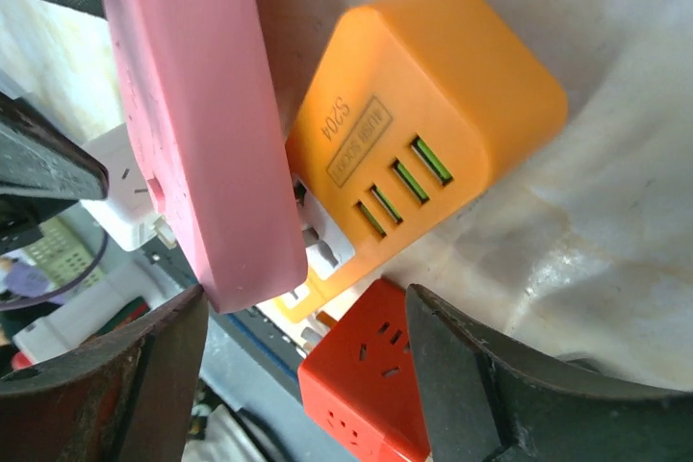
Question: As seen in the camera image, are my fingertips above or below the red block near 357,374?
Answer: above

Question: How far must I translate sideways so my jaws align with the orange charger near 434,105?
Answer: 27 mm right

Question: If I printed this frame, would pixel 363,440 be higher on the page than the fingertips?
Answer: no

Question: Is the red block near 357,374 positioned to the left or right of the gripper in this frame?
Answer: right

